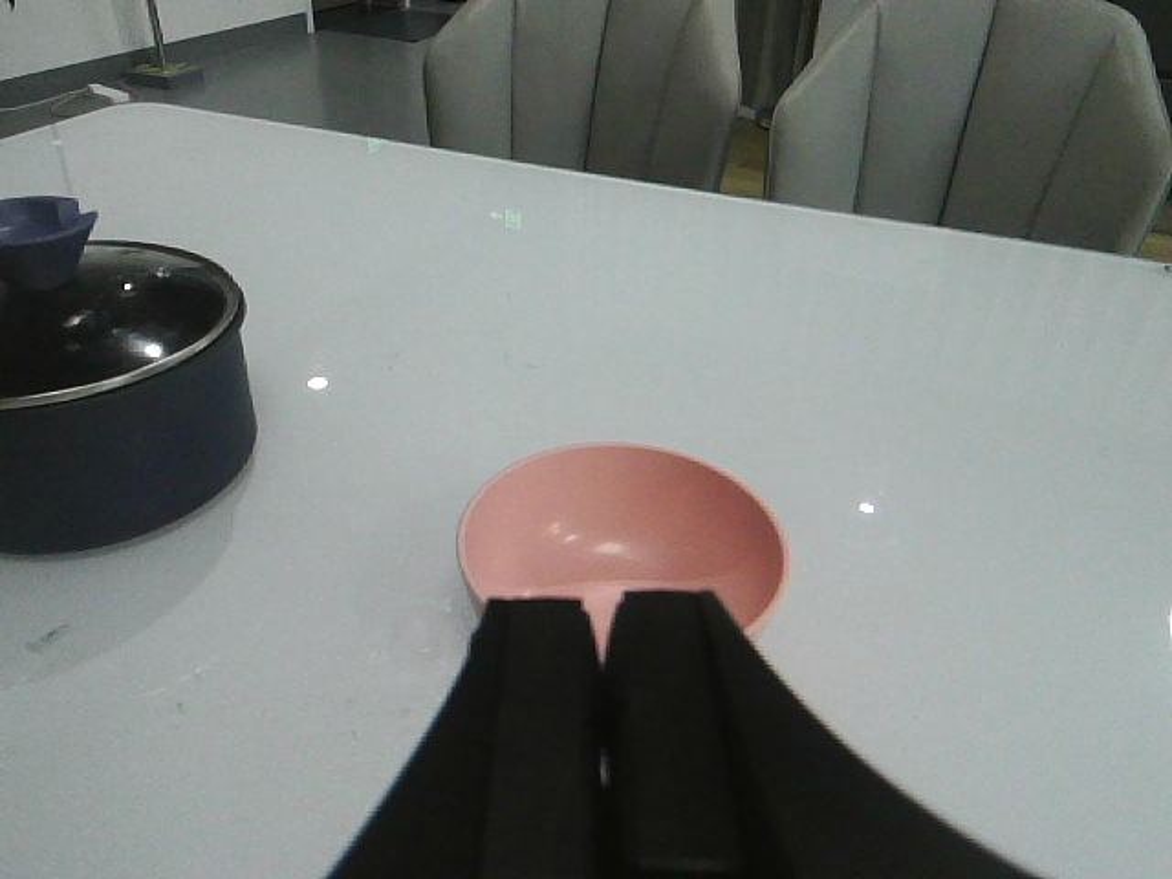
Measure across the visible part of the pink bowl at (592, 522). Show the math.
True size ≈ 13.1 cm
Edges: (461, 559), (776, 529)
Apparent size = √((776 − 461)² + (559 − 529)²) = 316 px
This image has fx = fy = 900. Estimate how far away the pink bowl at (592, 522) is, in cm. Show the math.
Depth = focal length × true size / apparent size = 900 × 13.1 / 316 = 37.3 cm
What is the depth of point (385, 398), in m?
0.557
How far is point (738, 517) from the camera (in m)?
0.391
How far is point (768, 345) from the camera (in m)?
0.636
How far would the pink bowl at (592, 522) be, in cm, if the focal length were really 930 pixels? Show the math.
Depth = focal length × true size / apparent size = 930 × 13.1 / 316 = 38.6 cm
